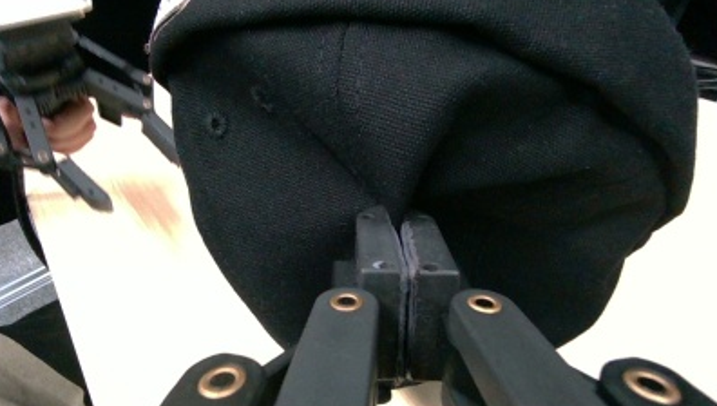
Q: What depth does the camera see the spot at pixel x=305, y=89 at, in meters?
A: ~0.094 meters
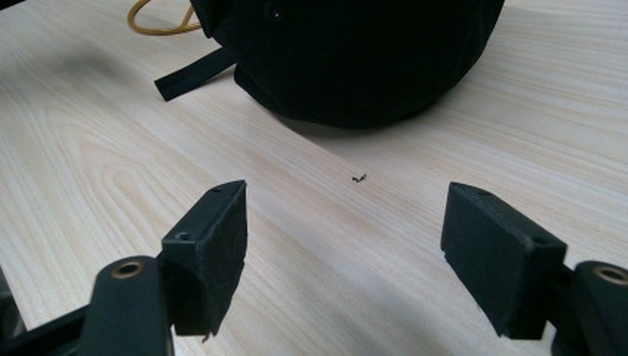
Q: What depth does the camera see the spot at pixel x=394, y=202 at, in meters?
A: ~0.155 meters
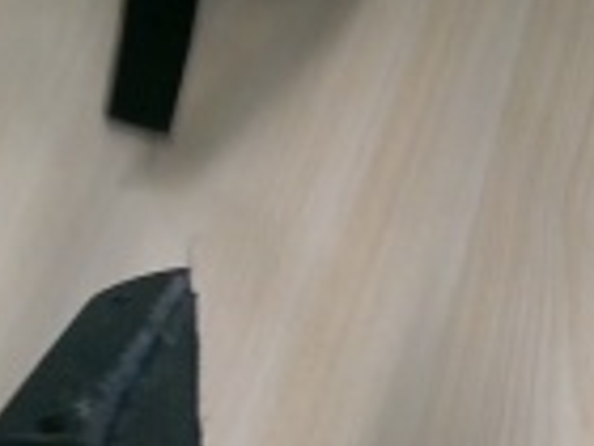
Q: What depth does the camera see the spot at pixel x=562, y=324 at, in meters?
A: ~0.203 meters
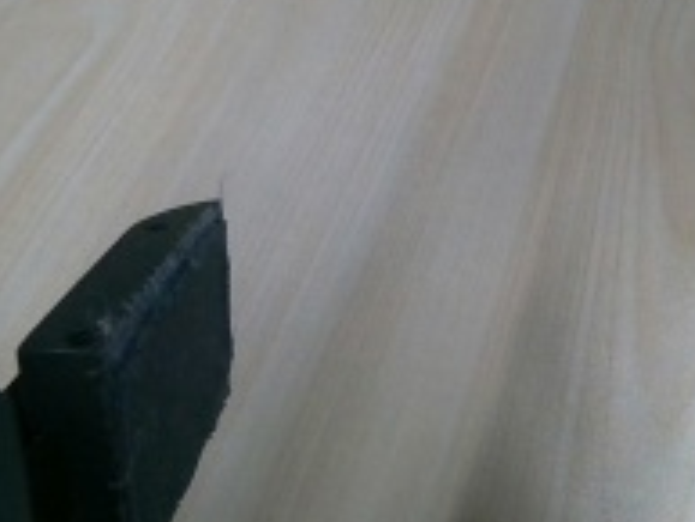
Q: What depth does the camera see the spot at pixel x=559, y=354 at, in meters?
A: ~0.159 meters
